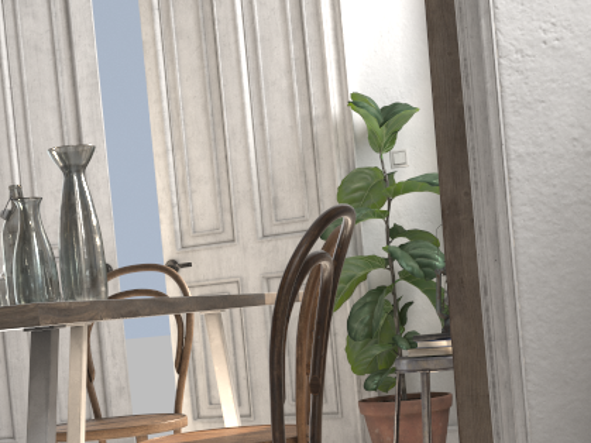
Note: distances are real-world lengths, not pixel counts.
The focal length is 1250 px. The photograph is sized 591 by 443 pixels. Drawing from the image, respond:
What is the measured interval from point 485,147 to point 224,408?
175 centimetres

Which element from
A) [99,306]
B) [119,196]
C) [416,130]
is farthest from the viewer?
[119,196]

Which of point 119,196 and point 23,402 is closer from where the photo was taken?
point 23,402

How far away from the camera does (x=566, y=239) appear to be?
1628mm

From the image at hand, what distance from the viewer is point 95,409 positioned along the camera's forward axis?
382 cm

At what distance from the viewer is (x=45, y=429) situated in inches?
77.1

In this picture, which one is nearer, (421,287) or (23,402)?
(421,287)

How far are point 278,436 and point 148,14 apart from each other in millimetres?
4457

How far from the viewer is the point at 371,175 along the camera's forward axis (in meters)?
5.45

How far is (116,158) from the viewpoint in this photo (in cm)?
4768

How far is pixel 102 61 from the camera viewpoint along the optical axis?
46.7 metres

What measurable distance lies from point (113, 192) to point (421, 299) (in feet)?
140

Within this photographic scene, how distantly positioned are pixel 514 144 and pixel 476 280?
635mm

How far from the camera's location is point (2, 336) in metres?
6.01

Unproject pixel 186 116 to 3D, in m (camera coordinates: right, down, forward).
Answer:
(-0.54, -0.51, 6.23)

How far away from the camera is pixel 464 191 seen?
2.26 metres

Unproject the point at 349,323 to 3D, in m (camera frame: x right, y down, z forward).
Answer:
(0.22, 0.42, 5.17)

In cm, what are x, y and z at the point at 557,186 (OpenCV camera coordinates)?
(33, -4, 163)

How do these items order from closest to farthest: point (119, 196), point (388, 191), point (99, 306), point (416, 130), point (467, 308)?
point (99, 306), point (467, 308), point (388, 191), point (416, 130), point (119, 196)

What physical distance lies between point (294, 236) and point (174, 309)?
367 centimetres

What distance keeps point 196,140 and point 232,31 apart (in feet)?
1.80

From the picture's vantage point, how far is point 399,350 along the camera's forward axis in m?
5.27

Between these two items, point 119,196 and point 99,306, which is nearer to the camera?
point 99,306
